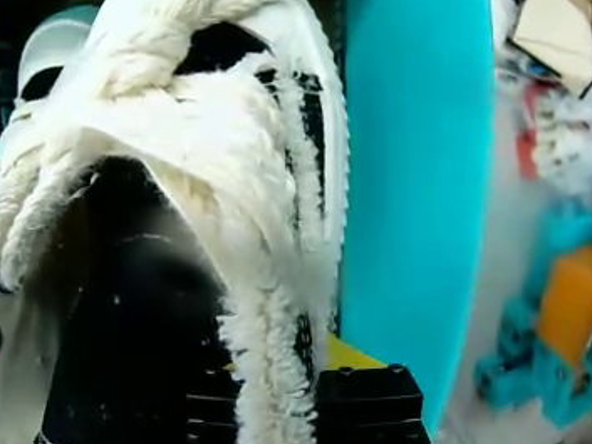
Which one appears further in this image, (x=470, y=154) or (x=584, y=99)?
(x=584, y=99)

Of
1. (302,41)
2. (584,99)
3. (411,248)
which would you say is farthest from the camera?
(584,99)

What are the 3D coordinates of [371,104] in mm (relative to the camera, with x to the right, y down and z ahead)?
(39, -61, 176)

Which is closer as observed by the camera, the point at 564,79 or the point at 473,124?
the point at 473,124

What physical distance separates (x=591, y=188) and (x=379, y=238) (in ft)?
4.036

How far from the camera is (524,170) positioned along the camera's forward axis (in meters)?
1.005

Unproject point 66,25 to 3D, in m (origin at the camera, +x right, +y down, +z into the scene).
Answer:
(-0.139, -0.115, 0.155)

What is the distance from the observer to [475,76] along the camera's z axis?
98 mm

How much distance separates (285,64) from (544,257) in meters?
1.343

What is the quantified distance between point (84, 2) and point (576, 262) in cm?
133.8

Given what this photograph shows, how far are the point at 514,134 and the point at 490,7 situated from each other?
43.62 inches

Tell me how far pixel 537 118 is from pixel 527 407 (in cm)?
149.9

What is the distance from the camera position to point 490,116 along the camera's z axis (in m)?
0.098

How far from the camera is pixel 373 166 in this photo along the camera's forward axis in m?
0.184

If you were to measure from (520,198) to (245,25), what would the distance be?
4.049 feet

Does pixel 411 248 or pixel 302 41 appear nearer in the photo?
pixel 302 41

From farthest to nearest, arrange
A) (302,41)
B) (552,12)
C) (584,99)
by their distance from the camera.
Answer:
(584,99) → (552,12) → (302,41)

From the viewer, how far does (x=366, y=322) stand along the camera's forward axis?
21.3cm

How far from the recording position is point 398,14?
13.4 centimetres

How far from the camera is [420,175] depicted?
0.462ft

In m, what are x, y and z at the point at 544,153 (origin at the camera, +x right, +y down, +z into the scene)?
(0.807, -0.218, 0.936)

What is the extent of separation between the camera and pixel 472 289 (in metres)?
0.118

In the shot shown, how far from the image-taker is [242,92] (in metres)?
0.070
